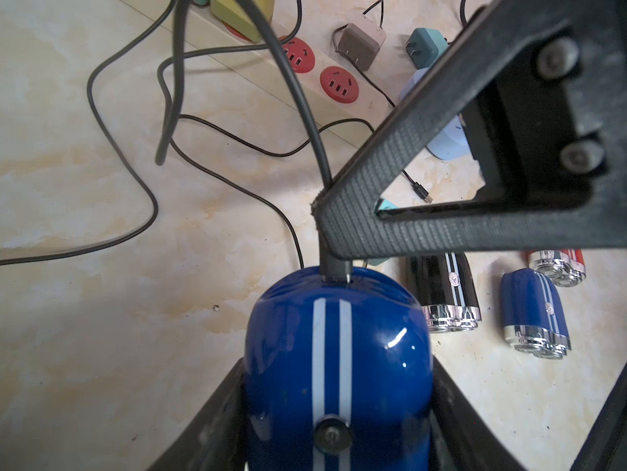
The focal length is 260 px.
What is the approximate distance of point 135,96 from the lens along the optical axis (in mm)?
198

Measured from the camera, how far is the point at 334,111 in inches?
8.90

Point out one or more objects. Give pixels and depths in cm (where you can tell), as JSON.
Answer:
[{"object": "table", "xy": [75, 325], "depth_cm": 14.7}, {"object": "stubby black plug", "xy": [333, 266], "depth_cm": 7.4}, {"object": "cable", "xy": [303, 106]}, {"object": "blue shaver", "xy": [337, 354], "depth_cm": 6.6}]

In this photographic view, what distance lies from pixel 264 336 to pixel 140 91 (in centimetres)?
21.2

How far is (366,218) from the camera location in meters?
0.065

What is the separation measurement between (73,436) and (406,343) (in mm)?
164

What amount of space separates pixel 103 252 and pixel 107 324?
38mm

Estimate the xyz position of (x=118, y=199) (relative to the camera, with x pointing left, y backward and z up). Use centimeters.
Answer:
(12.1, -17.2, 2.1)

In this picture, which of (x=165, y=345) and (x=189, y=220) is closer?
(x=165, y=345)

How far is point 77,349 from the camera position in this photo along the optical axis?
0.144 metres

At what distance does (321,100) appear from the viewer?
0.221 metres

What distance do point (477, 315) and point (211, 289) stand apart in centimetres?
19.0

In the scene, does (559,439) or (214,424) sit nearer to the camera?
(214,424)

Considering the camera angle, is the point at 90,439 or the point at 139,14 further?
the point at 139,14

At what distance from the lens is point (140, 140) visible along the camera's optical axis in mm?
188

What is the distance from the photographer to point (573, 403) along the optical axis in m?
0.234

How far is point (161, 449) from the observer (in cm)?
14.2

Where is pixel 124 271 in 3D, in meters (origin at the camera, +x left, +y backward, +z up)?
(0.109, -0.161, -0.019)
